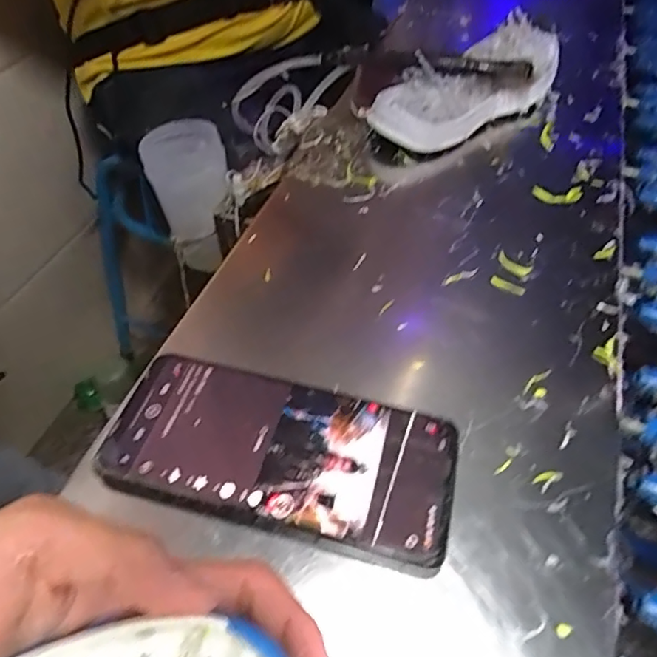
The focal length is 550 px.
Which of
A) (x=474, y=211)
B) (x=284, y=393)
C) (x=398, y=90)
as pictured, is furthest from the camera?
(x=398, y=90)

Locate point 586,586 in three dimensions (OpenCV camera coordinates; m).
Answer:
(0.107, 0.107, 0.232)

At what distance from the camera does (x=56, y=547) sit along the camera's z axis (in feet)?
0.545

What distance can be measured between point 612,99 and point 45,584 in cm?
57.7

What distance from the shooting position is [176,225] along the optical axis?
0.519 meters

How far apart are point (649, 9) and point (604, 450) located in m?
0.768

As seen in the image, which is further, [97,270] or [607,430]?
[97,270]

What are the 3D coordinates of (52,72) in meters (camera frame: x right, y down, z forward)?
(-0.405, -0.375, 0.800)

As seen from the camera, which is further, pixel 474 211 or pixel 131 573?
pixel 474 211

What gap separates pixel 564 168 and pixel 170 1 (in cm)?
49.2

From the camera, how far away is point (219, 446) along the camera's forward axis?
0.838 feet

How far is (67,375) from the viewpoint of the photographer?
1074mm

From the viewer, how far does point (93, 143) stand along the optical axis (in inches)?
32.59

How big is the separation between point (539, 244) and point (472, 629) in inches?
9.52

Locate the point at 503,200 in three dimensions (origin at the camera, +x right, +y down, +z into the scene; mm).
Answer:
(128, -93, 404)

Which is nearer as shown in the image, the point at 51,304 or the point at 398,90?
the point at 398,90

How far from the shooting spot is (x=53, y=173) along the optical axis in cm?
85.4

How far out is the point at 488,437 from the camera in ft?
0.900

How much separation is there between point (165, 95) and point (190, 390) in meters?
0.568

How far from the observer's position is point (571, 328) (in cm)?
32.6

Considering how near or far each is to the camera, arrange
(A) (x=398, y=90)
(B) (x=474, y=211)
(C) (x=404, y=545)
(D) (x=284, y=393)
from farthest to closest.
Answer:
(A) (x=398, y=90) > (B) (x=474, y=211) > (D) (x=284, y=393) > (C) (x=404, y=545)

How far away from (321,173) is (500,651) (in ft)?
1.046

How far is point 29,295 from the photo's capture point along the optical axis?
1.073m
